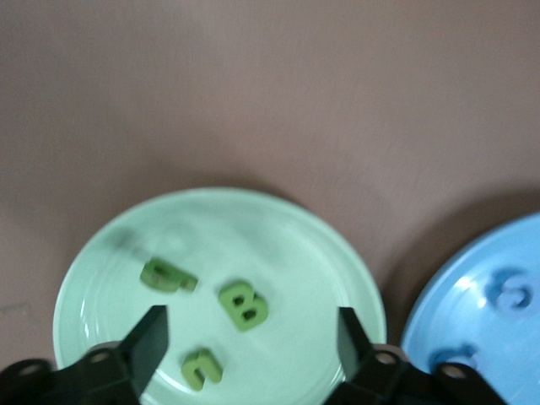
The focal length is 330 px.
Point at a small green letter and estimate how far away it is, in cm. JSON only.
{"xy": [246, 308], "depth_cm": 20.0}
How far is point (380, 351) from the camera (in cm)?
11.3
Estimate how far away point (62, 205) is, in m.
0.20
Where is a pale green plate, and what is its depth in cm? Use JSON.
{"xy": [228, 235], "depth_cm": 19.9}
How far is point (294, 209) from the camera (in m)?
0.17
